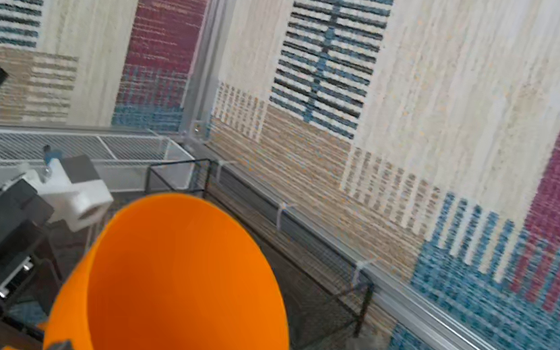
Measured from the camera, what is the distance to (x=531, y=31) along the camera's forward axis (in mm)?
471

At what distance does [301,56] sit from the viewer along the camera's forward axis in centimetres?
66.0

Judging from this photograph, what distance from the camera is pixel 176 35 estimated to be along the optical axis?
2.392 ft

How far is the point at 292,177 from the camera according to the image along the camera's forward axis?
69.0cm

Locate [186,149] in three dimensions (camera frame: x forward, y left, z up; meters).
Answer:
(0.777, 0.166, 0.044)

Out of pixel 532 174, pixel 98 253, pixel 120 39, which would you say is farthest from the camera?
pixel 120 39

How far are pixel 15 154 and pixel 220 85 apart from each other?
350 millimetres

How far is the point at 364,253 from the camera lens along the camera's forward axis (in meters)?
0.623

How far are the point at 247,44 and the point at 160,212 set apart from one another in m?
0.585

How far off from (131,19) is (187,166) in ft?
0.776

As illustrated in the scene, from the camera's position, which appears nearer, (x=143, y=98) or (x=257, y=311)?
(x=257, y=311)

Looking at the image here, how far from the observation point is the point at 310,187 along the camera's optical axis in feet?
2.193

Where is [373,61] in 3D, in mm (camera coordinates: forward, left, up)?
(586, -113, 136)

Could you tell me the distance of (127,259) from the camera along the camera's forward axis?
193 mm

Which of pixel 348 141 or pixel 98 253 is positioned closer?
pixel 98 253

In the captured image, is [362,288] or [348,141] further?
[348,141]

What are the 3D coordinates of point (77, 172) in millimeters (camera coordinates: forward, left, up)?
(336, 158, 2)

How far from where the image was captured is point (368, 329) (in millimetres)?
631

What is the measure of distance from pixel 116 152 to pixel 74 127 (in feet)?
0.243

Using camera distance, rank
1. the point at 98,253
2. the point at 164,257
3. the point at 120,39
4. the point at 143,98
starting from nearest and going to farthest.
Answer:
the point at 98,253 < the point at 164,257 < the point at 120,39 < the point at 143,98

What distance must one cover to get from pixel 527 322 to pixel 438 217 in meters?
0.119

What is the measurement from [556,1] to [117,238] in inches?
18.01

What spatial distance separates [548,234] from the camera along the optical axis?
0.488m
